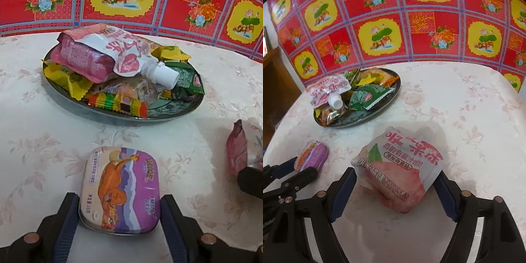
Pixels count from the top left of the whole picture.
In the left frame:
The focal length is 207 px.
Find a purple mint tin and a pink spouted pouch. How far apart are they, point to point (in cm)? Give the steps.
Purple mint tin: at (120, 190), depth ≈ 12.0 cm
Pink spouted pouch: at (106, 53), depth ≈ 13.2 cm
Difference in the image plane ≈ 9.0 cm
Depth difference = 13.2 - 12.0 = 1.2 cm
Straight-line distance = sqrt(difference in the image plane^2 + depth difference^2) = sqrt(9.0^2 + 1.2^2) = 9.1 cm
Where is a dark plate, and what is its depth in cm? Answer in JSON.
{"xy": [59, 90], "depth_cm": 16.3}
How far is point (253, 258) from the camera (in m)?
0.063
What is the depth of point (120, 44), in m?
0.142
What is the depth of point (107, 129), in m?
0.171
